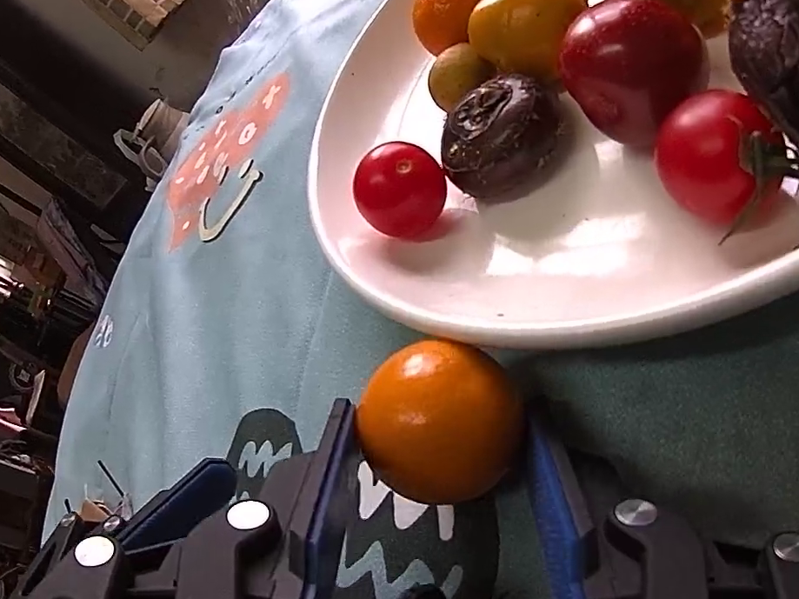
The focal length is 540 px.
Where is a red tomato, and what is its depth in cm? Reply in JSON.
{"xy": [400, 183], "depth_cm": 16.0}
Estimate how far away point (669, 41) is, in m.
0.110
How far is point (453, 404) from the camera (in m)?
0.107
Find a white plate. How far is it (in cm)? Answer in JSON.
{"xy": [593, 257], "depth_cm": 13.6}
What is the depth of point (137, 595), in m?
0.061
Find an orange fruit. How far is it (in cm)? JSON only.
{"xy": [439, 418], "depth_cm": 10.7}
